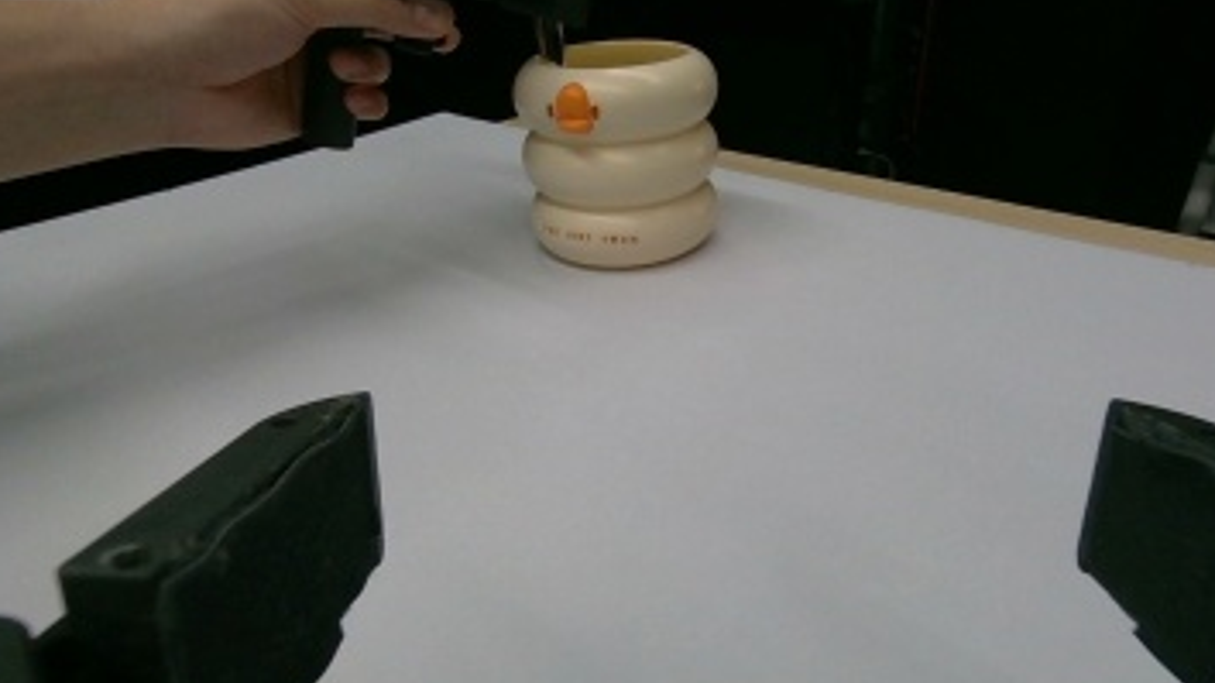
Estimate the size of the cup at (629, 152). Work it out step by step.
Real size ≈ 9.7 cm
Endpoints: (523, 152), (715, 152)
Apparent size = 715 - 523 = 192 px
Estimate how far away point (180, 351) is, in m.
0.346
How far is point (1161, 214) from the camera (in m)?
1.454
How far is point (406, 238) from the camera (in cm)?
44.6
